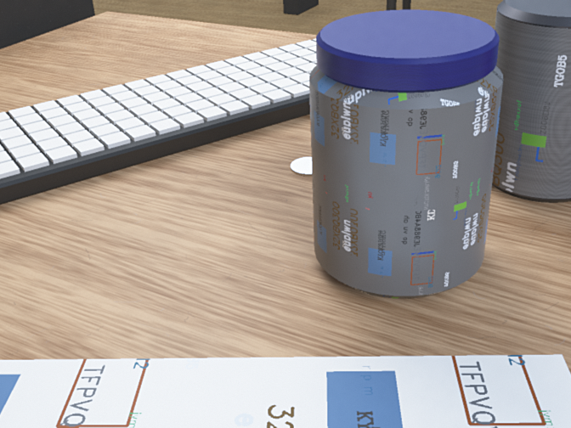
Between the jar at x=404, y=149 and the can at x=559, y=94, the one lying at greater depth is the can.
Between the keyboard at x=98, y=132 and the spot at pixel x=495, y=70, the one lying at greater depth is the keyboard at x=98, y=132.
Between the spot at pixel x=560, y=20 and the spot at pixel x=363, y=386, the one lying at greater depth is the spot at pixel x=560, y=20.
